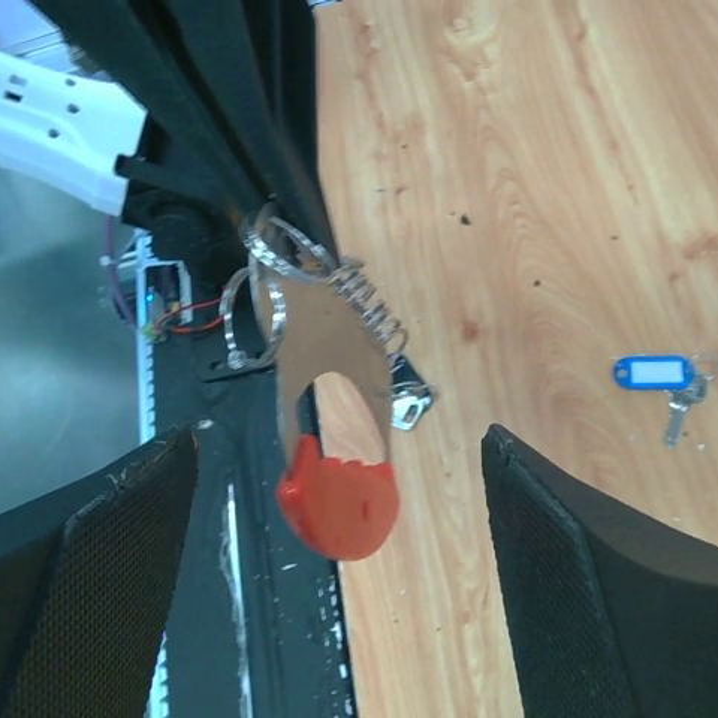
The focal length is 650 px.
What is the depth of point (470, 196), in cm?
48.6
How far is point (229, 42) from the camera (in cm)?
13.6
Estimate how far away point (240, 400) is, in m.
0.464
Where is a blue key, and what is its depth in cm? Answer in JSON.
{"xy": [645, 373], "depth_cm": 41.1}
